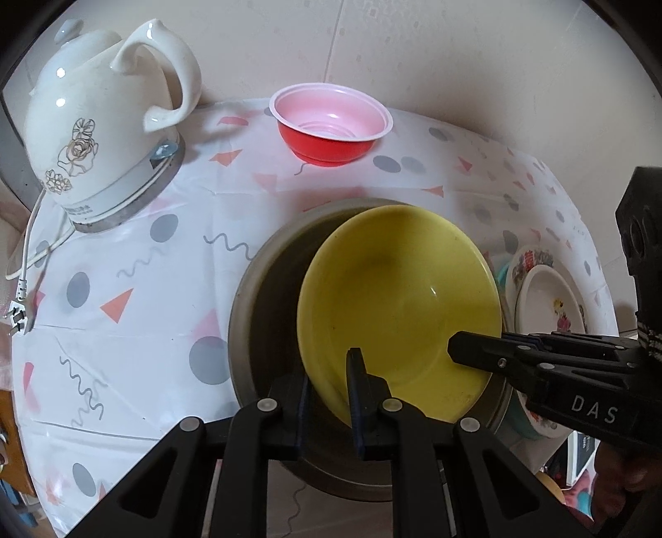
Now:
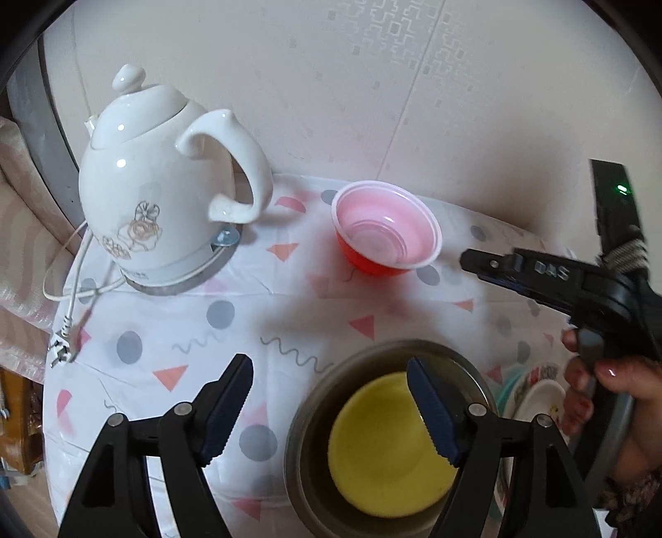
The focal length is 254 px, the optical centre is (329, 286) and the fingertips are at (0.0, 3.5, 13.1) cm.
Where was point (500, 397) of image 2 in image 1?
[498, 279]
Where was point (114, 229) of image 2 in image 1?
[54, 157]
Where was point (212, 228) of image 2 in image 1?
[150, 143]
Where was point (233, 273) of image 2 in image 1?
[176, 189]
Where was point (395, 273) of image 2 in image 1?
[348, 160]
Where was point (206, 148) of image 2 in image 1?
[139, 64]
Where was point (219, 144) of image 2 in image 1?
[150, 56]
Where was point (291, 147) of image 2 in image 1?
[230, 74]
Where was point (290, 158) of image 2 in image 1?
[231, 85]
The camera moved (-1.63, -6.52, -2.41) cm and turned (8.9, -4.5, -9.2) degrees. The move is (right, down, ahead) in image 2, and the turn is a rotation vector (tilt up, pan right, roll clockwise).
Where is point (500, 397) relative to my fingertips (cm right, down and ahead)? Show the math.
Match in image 1: (498, 279)
Lens distortion: too large to triangulate
Depth ≈ 21.4 cm
Right of the camera ≈ 19.0 cm
Down from the camera ≈ 12.3 cm
Offset = (right, down, depth) - fingertips = (19.0, 12.3, 21.4) - (0.0, 3.5, 13.1) = (19.0, 8.8, 8.3) cm
Between the fingers? no
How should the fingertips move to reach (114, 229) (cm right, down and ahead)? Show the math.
Match in image 1: (54, 157)
Lens distortion: too large to triangulate
Depth ≈ 13.2 cm
Right of the camera ≈ -15.6 cm
Down from the camera ≈ -4.2 cm
Offset = (right, down, depth) - fingertips = (-15.6, -4.2, 13.2) - (0.0, 3.5, 13.1) = (-15.6, -7.7, 0.1) cm
Between the fingers? no
